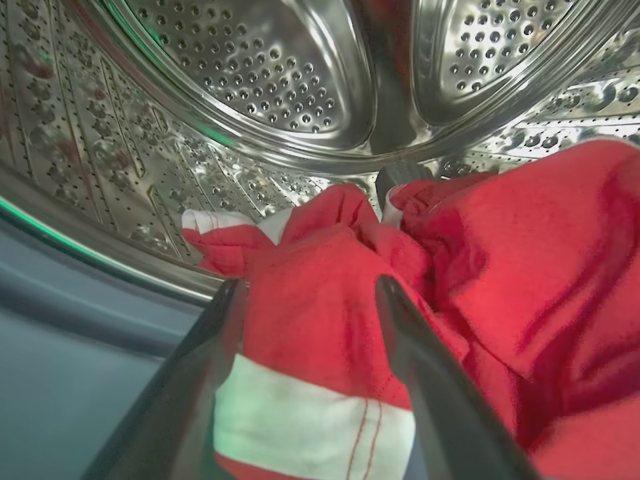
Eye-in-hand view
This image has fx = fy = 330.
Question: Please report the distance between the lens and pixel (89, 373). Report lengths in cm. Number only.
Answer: 11.6

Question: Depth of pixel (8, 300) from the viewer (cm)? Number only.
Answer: 11.3

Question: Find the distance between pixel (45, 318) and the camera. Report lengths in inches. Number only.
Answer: 4.6

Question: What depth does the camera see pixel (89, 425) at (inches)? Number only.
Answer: 4.2

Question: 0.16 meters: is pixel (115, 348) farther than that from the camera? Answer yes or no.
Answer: No

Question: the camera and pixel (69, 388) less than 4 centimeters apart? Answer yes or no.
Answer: No

